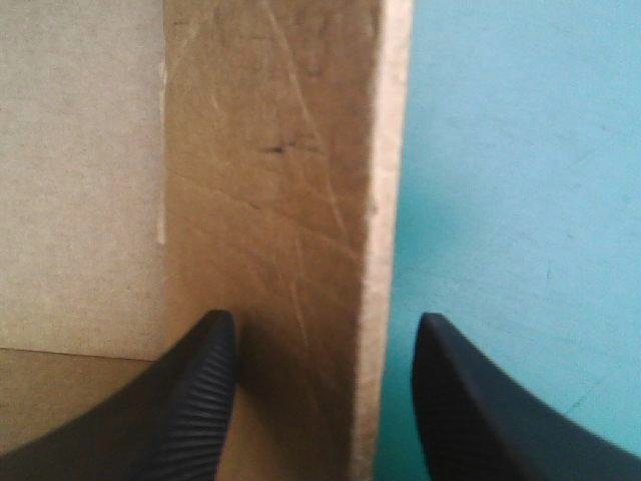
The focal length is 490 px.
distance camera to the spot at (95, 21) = 16.7 centimetres
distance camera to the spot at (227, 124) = 12.3 centimetres
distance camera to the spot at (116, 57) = 16.9 centimetres
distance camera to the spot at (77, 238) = 18.4 centimetres
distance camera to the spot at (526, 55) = 16.6 centimetres
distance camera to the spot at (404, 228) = 18.2 centimetres
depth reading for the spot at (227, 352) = 10.9 centimetres
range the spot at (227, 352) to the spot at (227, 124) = 5.5 centimetres
